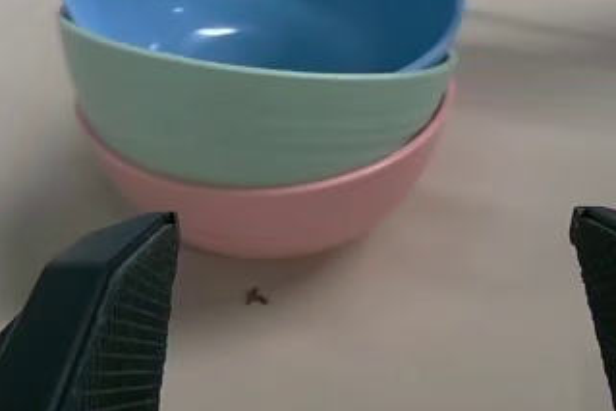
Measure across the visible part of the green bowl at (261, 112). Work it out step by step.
Real span ≈ 10.7 cm
Edges: (75, 93), (421, 129)
Apparent span = √((421 − 75)² + (129 − 93)²) = 348 px
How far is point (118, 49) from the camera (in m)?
0.208
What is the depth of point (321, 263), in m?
0.271
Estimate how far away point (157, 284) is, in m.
0.091
